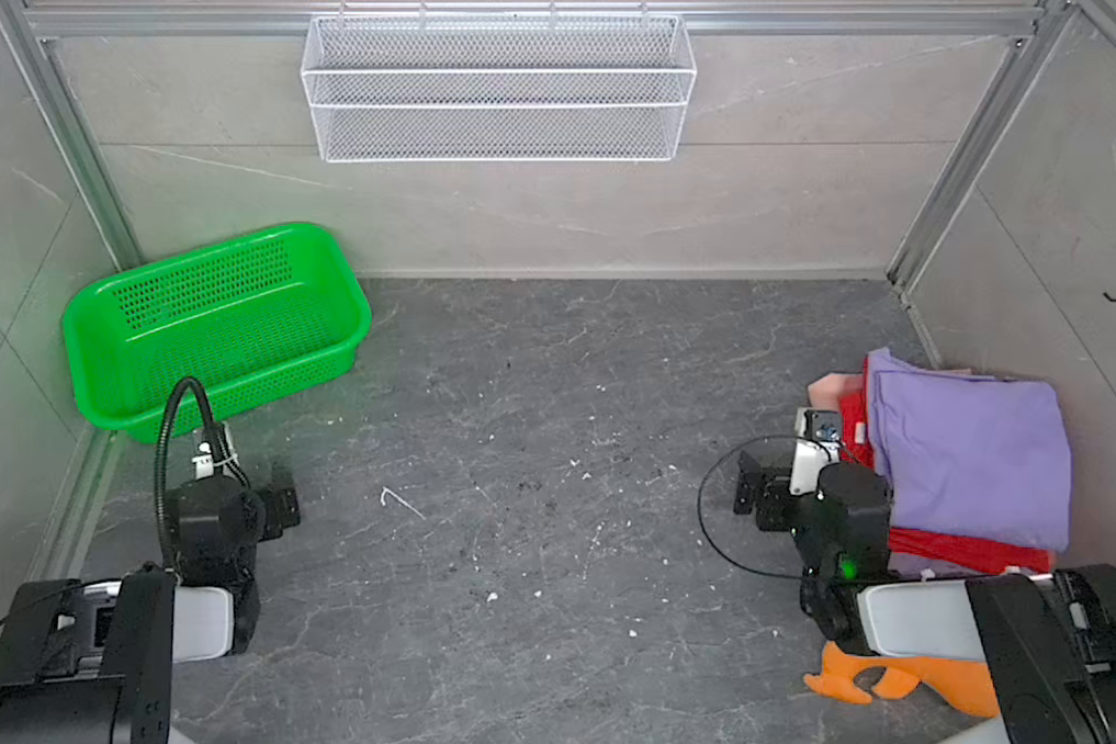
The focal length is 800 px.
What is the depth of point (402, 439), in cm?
104.2
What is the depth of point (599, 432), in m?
1.056
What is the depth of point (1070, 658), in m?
0.469
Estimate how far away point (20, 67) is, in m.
0.955
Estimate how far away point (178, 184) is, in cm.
113.5
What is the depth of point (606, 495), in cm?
99.9
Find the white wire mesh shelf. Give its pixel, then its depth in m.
(624, 108), 1.005 m
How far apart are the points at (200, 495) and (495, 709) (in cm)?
37.7
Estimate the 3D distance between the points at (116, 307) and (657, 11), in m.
0.810
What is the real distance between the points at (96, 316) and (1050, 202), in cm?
123.4
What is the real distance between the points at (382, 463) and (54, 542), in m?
0.424
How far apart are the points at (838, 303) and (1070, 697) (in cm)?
82.6
